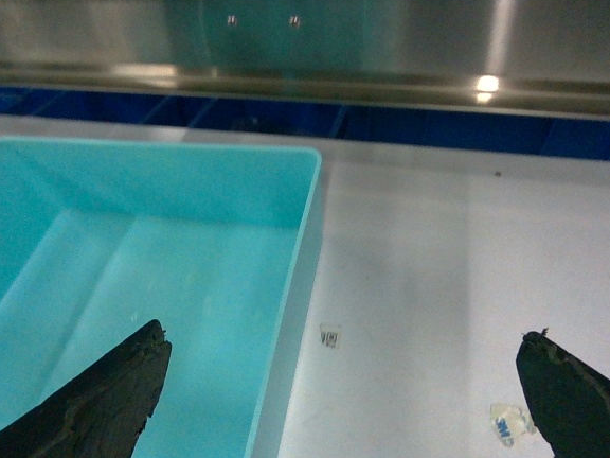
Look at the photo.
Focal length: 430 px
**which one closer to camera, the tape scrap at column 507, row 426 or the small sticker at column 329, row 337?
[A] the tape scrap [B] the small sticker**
A

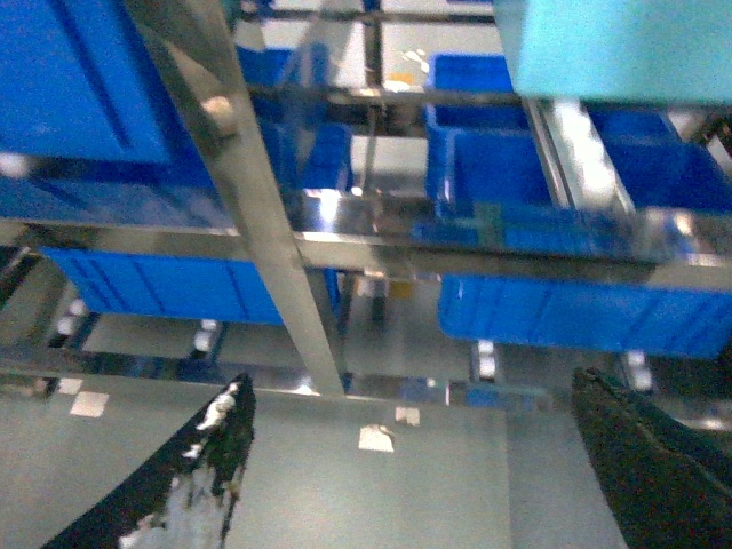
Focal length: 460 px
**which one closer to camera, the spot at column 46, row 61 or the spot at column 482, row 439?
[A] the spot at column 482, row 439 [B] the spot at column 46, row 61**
B

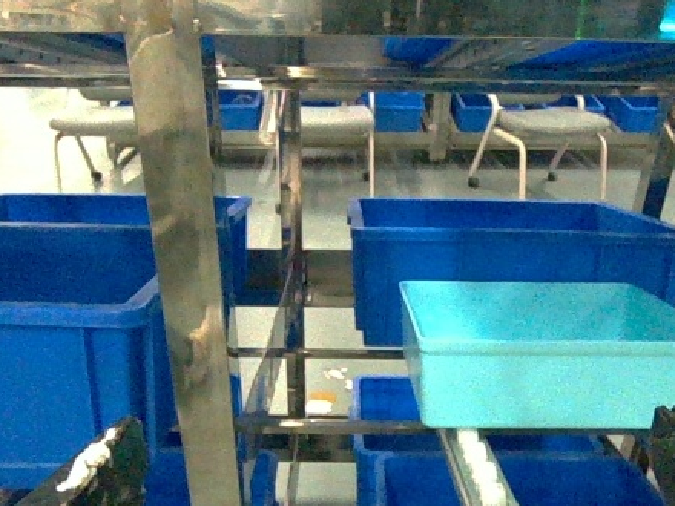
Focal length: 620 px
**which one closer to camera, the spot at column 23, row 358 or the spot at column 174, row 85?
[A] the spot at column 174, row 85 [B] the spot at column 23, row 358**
A

